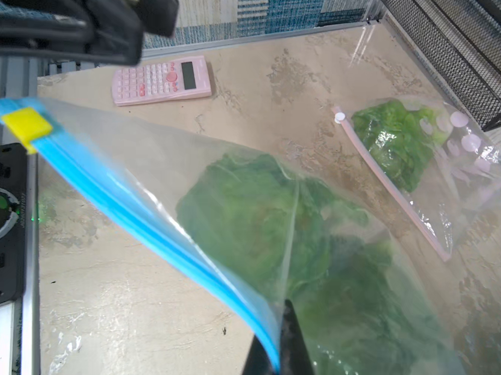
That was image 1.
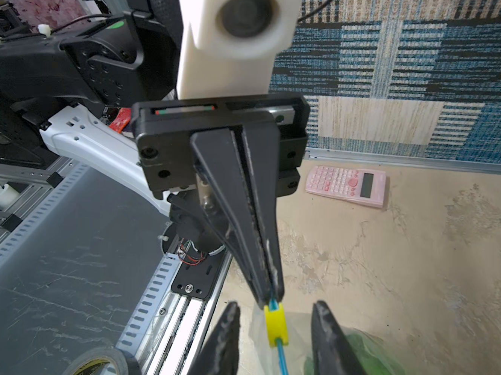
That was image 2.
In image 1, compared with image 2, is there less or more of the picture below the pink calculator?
More
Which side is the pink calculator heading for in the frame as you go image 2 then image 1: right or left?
Left
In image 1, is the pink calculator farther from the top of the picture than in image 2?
No
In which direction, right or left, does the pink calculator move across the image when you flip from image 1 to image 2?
Right
